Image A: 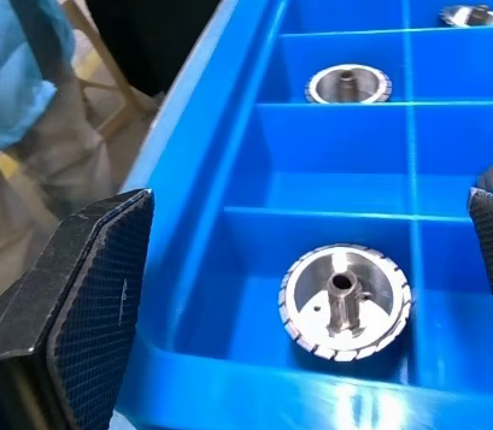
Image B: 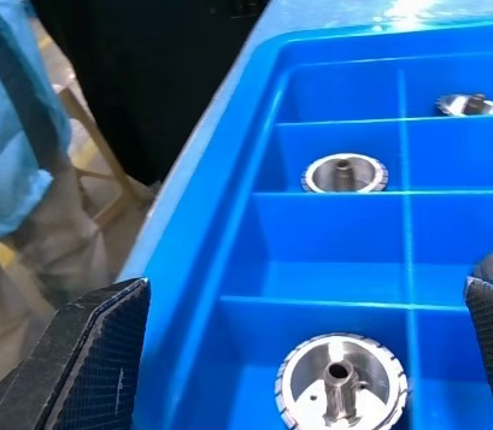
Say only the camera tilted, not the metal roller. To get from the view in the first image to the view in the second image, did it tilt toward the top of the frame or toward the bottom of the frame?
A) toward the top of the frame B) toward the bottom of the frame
A
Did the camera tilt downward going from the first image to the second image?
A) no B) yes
A
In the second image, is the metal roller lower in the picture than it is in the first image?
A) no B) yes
B
